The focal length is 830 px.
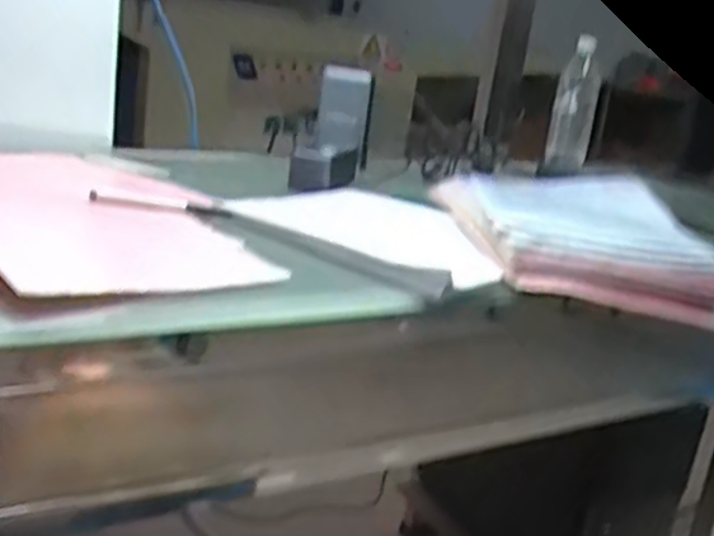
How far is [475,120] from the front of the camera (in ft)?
4.383

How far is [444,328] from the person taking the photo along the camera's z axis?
70.1 cm

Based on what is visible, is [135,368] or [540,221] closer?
[135,368]

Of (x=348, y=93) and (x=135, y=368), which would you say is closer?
(x=135, y=368)

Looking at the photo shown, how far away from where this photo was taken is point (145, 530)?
1.272 metres

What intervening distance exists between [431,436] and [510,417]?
80mm

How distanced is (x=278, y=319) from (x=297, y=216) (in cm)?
27.3

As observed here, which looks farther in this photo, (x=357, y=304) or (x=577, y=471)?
(x=577, y=471)

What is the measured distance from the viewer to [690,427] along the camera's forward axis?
1.149 metres

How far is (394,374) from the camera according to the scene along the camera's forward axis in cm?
70.3

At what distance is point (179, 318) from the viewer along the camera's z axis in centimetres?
57.5

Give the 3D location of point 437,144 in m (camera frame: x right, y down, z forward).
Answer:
(0.119, -0.183, 1.226)

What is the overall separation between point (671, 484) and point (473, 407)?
57.7 cm

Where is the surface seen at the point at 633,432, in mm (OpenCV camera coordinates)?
(375, 223, 1123)

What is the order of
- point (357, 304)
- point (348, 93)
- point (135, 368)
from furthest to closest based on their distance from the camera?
point (348, 93) → point (357, 304) → point (135, 368)

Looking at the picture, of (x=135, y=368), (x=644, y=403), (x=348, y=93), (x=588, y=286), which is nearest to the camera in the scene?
(x=135, y=368)

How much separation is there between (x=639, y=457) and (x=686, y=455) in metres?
0.086

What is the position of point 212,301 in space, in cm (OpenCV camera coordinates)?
(-10.4, 2.4, 59.3)

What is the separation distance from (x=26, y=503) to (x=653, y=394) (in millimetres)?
631

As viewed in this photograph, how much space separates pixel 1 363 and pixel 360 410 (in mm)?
310

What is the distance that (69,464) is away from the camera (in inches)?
22.17

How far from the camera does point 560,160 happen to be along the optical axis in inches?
55.10

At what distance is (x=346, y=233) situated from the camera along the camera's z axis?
91.3 cm
